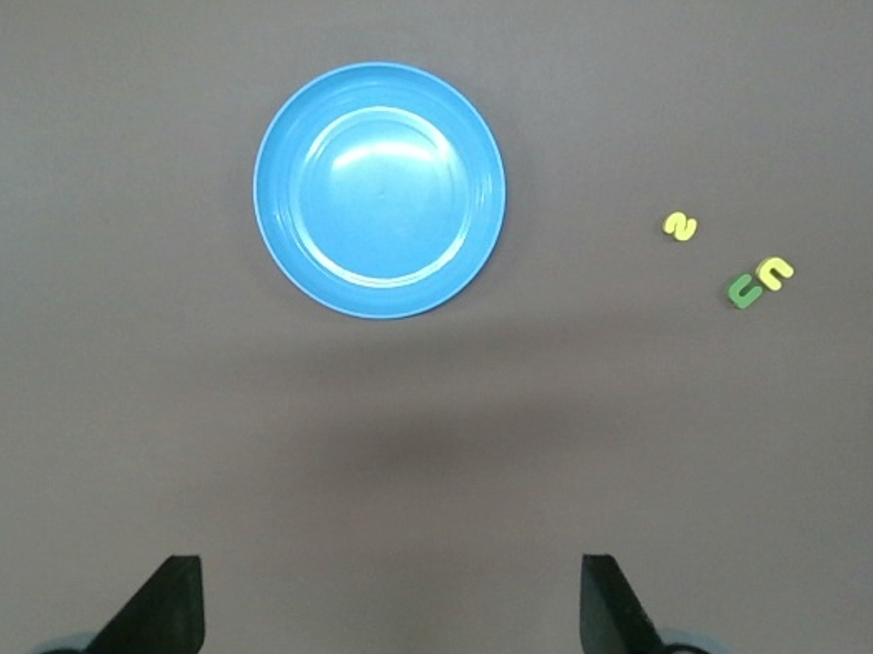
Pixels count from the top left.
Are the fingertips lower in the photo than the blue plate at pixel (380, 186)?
yes
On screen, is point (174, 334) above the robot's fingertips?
yes
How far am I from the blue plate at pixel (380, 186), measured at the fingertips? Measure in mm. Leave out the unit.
399
